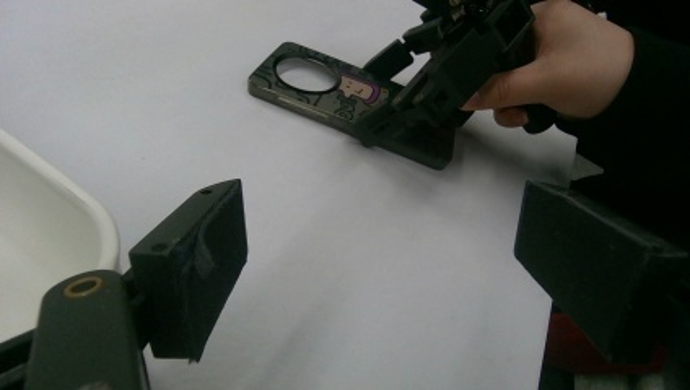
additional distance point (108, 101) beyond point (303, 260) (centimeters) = 3.6
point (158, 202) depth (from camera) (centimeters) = 19.4
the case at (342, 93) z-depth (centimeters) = 28.3
